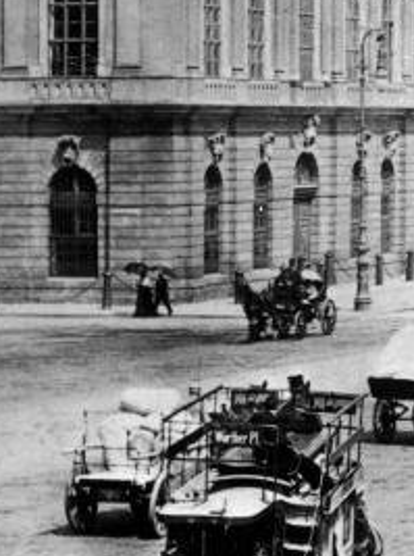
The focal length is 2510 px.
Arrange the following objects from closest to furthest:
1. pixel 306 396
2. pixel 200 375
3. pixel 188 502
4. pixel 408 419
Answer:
pixel 188 502 → pixel 306 396 → pixel 408 419 → pixel 200 375

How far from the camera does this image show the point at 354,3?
70.4m

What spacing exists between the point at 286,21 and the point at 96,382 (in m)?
26.4

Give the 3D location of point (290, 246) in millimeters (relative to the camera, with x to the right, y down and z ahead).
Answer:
(2205, -825, 66434)

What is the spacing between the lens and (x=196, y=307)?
58.7m

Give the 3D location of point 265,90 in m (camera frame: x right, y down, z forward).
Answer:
(1.49, -4.80, 64.15)

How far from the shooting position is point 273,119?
64612mm

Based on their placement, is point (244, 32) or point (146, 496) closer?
point (146, 496)

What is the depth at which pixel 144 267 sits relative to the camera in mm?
56456

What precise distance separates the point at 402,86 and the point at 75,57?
15.9 metres

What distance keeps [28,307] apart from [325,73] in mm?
13613

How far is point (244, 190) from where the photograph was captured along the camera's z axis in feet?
208

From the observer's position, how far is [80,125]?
59.6 m

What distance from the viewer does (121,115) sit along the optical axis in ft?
194

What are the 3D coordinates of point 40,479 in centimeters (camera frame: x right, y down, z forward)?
(-199, 242, 3029)

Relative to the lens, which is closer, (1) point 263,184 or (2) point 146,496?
(2) point 146,496

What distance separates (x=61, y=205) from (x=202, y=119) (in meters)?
3.99

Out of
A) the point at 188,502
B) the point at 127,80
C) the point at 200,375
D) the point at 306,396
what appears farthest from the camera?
the point at 127,80

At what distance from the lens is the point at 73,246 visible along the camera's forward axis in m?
60.0

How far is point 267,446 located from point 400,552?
4543mm

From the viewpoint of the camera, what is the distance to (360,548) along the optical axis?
70.2 feet

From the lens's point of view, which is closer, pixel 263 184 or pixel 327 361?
pixel 327 361

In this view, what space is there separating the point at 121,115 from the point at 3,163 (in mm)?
3192
